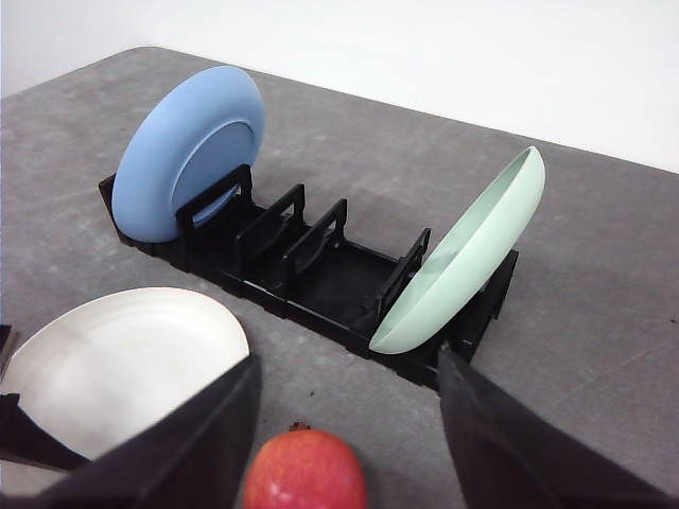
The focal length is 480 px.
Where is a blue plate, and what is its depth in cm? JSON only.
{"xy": [204, 132], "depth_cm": 41.5}
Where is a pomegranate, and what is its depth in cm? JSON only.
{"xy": [305, 469], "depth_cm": 28.2}
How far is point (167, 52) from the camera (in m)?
0.963
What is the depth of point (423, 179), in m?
0.636
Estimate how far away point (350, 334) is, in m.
0.422
